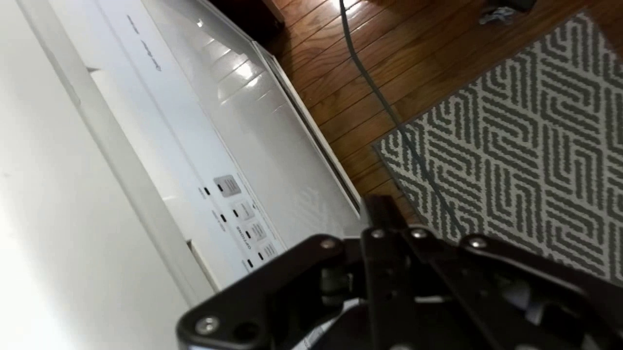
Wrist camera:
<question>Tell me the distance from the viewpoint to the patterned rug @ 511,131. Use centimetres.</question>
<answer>92.1 cm.</answer>
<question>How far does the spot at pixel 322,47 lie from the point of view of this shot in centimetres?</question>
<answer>102.6 cm.</answer>
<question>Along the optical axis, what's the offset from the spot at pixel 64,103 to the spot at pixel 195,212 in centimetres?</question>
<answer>9.6 cm.</answer>
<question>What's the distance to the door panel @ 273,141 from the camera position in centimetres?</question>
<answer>48.3 cm.</answer>
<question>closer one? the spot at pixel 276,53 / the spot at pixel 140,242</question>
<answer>The spot at pixel 140,242.</answer>
